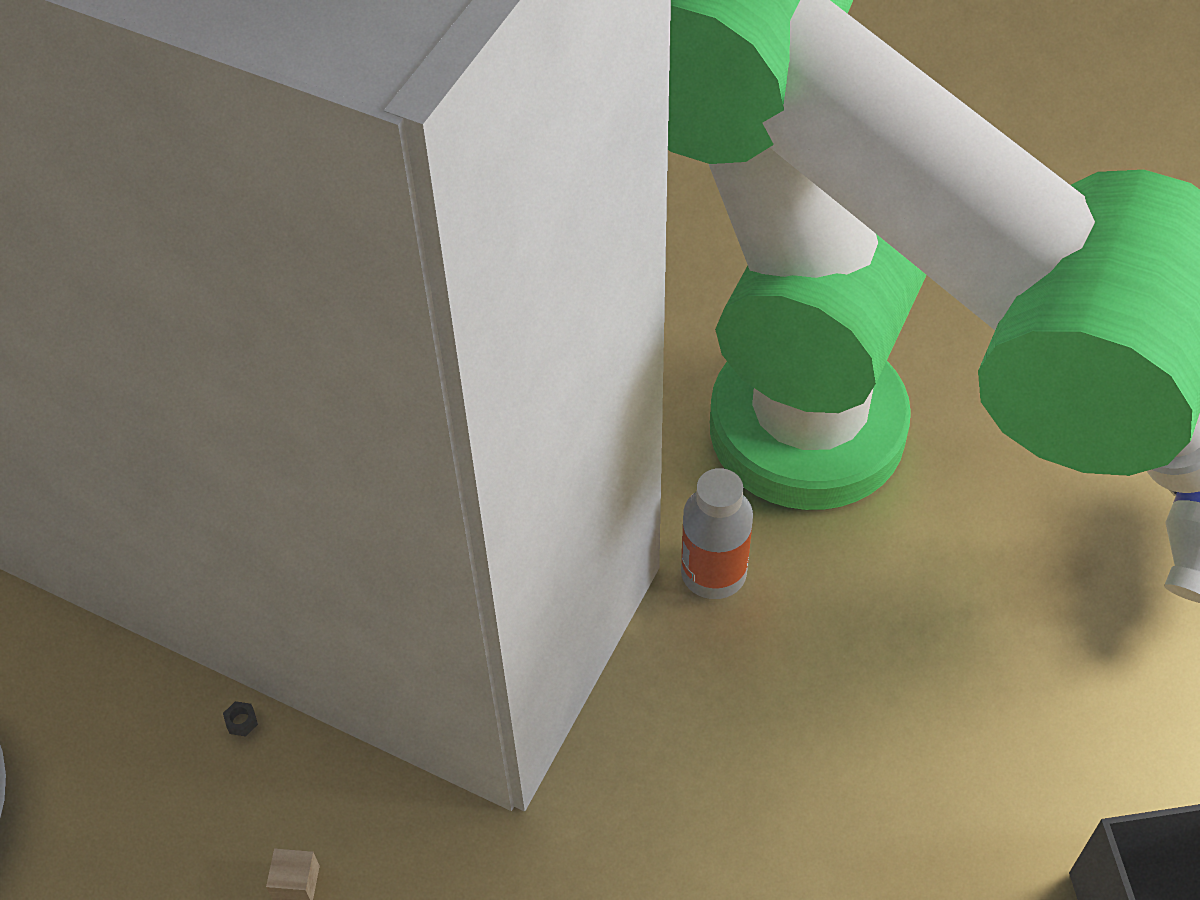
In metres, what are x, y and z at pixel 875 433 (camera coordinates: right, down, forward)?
(0.196, -0.012, 1.168)

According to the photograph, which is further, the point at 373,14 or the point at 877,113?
the point at 877,113

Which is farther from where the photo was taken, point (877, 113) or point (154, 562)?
point (154, 562)

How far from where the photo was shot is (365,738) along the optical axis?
1072 millimetres

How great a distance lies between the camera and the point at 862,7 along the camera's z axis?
147.7 cm

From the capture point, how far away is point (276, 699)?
1096 mm

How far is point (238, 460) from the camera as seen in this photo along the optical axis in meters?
0.827

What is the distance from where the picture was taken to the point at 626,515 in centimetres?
100.8

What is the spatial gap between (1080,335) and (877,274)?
25.0 cm

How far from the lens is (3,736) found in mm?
1085

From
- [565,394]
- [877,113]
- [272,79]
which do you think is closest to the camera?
[272,79]

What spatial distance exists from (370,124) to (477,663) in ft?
1.299

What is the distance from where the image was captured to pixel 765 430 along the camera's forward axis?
1171mm

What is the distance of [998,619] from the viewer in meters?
1.120

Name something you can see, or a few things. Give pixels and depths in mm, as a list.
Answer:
- block (292,875): 1002 mm
- bottle (716,535): 1070 mm

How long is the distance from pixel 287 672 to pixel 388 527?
0.276 meters

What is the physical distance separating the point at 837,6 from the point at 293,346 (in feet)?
1.267

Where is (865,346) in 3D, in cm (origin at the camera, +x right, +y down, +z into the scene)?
(16.5, -6.4, 101.6)
